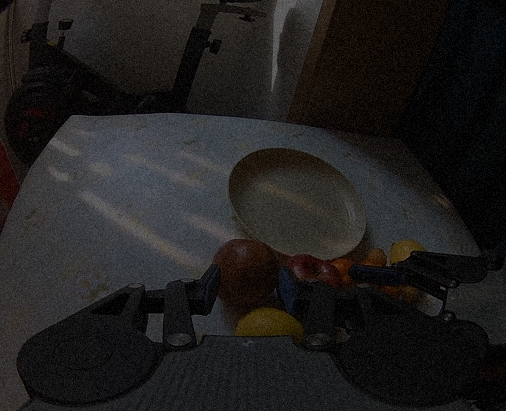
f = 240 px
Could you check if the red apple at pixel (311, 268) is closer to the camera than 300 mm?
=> Yes.
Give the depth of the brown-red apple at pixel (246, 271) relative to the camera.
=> Roughly 185 mm.
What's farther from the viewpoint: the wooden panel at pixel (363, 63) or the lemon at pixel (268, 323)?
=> The wooden panel.
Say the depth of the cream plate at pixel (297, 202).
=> Roughly 322 mm.
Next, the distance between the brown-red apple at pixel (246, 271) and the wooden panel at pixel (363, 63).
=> Roughly 505 mm.
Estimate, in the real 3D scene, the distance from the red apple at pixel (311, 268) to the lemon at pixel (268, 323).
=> Roughly 66 mm.
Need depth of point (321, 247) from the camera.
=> Roughly 280 mm.
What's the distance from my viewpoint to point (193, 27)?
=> Roughly 522 mm.
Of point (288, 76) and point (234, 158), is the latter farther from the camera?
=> No.
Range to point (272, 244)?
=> Roughly 270 mm.
